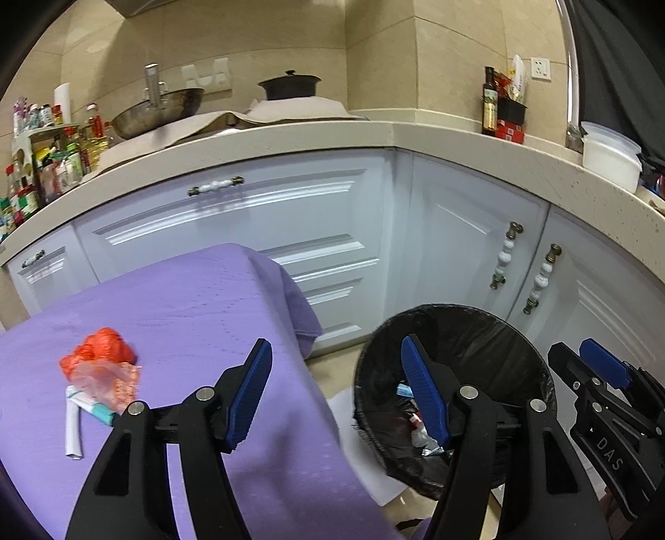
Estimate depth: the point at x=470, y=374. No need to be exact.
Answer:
344 millimetres
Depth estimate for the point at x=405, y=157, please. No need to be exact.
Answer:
536 millimetres
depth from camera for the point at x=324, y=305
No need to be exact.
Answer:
758 millimetres
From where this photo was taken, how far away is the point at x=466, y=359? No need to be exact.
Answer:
353 millimetres
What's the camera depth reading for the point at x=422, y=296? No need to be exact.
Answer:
625 millimetres
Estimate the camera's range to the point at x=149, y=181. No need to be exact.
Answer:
380 millimetres
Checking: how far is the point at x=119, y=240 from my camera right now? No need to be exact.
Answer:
422 millimetres
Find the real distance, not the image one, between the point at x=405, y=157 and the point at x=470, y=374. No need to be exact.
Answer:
479 millimetres
